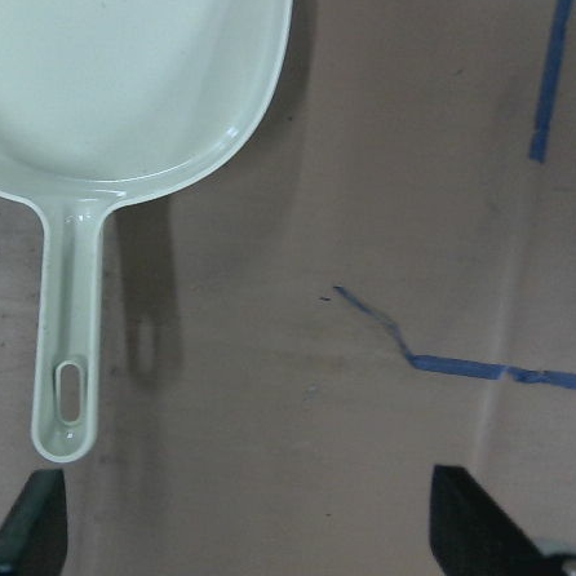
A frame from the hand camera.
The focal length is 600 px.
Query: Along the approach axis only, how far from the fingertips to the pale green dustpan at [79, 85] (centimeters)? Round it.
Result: 22 centimeters
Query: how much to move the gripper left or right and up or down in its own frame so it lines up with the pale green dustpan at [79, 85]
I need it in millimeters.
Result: left 87 millimeters and up 144 millimeters
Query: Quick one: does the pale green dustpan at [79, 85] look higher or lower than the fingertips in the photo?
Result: higher
